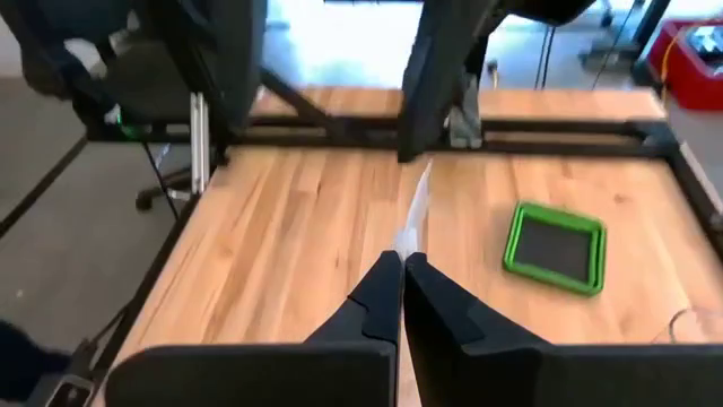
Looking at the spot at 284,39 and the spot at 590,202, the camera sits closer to the spot at 590,202.
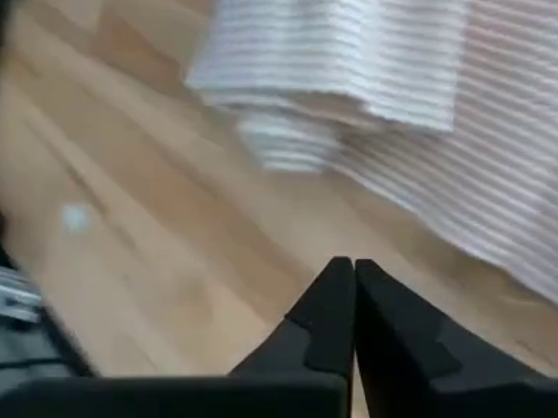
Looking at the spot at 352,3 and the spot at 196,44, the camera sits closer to the spot at 352,3.
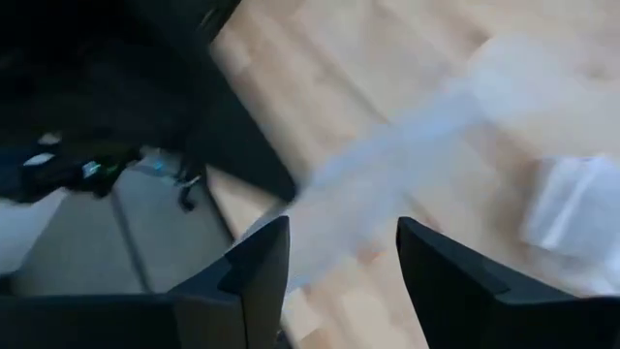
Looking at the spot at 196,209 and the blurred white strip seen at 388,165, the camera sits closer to the blurred white strip seen at 388,165.
